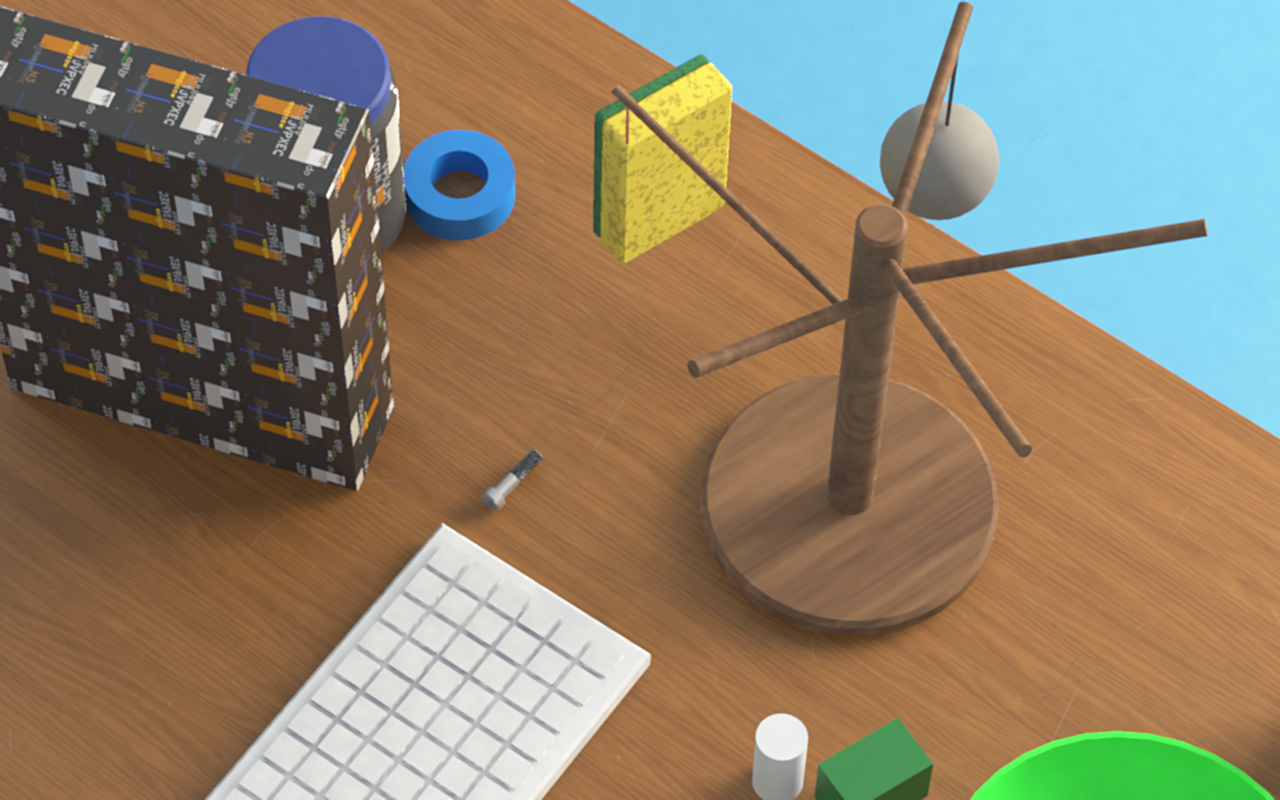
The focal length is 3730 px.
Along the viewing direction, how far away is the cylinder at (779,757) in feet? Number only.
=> 5.9
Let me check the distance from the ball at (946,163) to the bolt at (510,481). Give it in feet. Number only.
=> 0.9
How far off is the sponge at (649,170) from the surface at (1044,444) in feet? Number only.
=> 0.9
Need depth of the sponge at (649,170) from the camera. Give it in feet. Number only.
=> 6.0
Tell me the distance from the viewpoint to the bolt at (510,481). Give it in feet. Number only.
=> 6.3
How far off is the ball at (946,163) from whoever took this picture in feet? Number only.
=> 6.1
